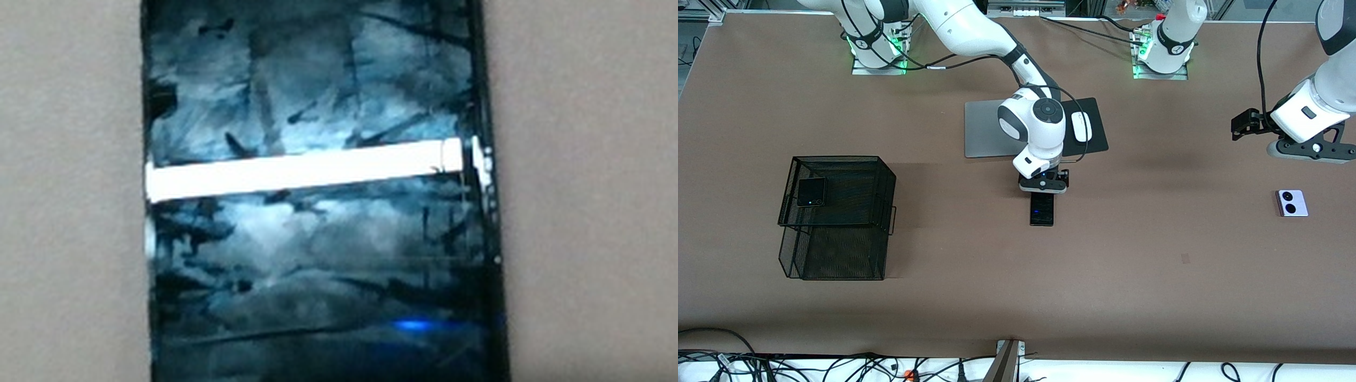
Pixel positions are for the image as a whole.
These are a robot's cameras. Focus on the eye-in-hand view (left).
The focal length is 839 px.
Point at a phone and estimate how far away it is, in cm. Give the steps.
Location: (326, 343)
Opposite edges: (152, 342), (506, 329)
Size in the image = sqrt((506 - 152)^2 + (342 - 329)^2) = 354 px
True size ≈ 7.0 cm
Depth = focal length * true size / size in the image = 839 * 7.0 / 354 = 16.6 cm
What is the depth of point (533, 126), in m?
0.181
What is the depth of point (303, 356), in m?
0.164
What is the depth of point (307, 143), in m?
0.168
